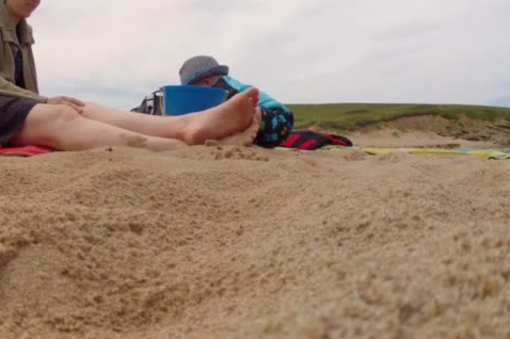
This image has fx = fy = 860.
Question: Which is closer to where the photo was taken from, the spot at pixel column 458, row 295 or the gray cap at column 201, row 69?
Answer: the spot at pixel column 458, row 295

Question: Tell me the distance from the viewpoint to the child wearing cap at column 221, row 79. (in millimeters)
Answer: 4341 millimeters

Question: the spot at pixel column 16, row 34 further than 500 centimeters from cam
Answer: no

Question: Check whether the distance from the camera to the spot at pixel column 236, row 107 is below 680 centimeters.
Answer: yes

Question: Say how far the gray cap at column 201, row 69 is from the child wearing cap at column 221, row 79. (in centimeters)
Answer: 14.2 centimeters

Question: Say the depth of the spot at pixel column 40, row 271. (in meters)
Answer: 2.121 meters

